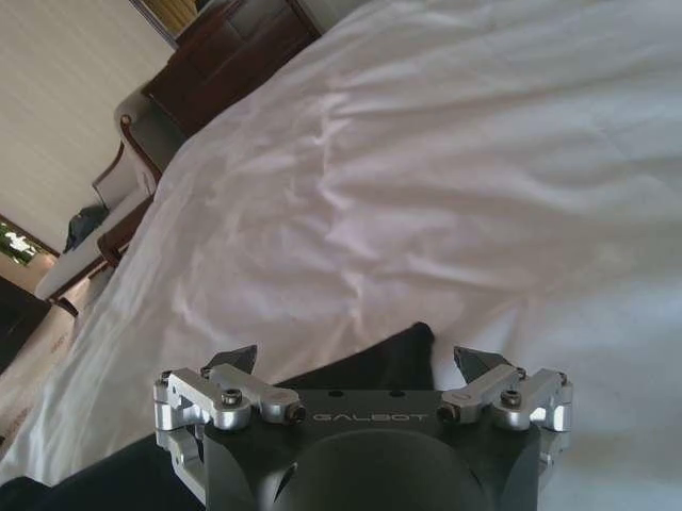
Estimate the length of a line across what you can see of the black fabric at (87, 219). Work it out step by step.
Actual size ≈ 41.2 cm
Opposite edges: (67, 239), (102, 205)
Size in pixels = √((102 - 67)² + (239 - 205)²) = 49 px
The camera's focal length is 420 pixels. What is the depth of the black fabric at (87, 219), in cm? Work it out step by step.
Depth = focal length × actual size / size in pixels = 420 × 41.2 / 49 = 353.1 cm
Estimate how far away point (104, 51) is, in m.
3.03
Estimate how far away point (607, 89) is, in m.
0.31
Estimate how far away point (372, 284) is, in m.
0.38
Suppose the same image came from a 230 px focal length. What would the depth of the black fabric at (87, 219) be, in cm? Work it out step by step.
Depth = focal length × actual size / size in pixels = 230 × 41.2 / 49 = 193.4 cm
